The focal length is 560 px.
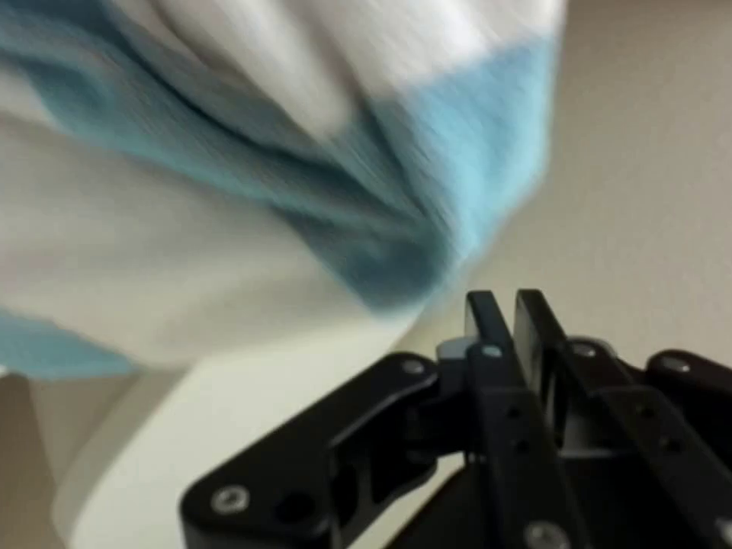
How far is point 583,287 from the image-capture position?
586 mm

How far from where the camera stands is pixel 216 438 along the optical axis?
0.489 metres

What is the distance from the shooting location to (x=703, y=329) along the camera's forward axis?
50.9 cm

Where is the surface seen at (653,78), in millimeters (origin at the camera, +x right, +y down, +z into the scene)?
(343, -234, 642)

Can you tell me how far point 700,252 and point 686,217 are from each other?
4.1 cm

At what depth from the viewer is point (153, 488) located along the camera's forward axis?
48.2cm

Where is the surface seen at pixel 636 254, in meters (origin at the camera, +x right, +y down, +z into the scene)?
(0.287, -0.022, 0.572)

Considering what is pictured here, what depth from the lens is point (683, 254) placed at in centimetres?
54.0

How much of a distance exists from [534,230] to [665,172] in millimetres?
150

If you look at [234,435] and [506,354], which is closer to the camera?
[506,354]

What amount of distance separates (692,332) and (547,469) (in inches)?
20.42

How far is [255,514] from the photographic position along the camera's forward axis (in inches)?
3.27

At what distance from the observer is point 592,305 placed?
0.575 metres

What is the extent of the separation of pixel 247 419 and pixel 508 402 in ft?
1.403

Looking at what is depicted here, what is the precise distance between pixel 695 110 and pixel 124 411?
65.1 centimetres

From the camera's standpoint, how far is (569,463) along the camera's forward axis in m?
0.091

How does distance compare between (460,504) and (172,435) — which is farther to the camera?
(172,435)

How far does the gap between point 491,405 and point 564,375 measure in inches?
1.34

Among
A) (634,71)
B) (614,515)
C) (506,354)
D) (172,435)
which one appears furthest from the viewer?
(634,71)

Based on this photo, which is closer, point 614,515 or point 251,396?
point 614,515

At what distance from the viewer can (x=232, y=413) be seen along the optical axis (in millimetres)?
484

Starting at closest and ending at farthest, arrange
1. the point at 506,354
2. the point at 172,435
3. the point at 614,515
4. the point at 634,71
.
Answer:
the point at 614,515 < the point at 506,354 < the point at 172,435 < the point at 634,71

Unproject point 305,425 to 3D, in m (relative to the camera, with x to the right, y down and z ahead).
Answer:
(-0.011, 0.027, 0.102)
